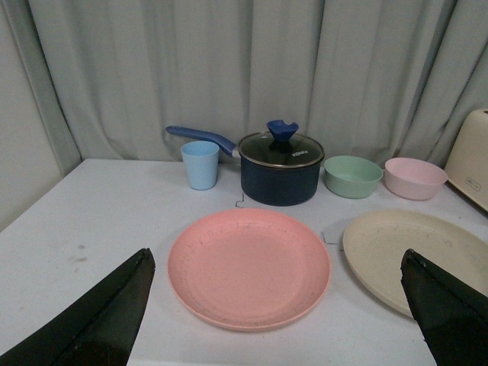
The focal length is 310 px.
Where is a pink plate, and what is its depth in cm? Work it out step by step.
Location: (250, 267)
Edge pixels: (167, 269), (330, 269)
Apparent size = 330 - 167 = 163 px
Real size ≈ 21.8 cm
Depth = focal length · real size / apparent size = 310 · 21.8 / 163 = 41.5 cm
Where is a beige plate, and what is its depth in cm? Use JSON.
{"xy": [415, 233], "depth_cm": 51.1}
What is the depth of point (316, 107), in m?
0.626
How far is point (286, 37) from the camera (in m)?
0.550
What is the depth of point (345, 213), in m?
0.569
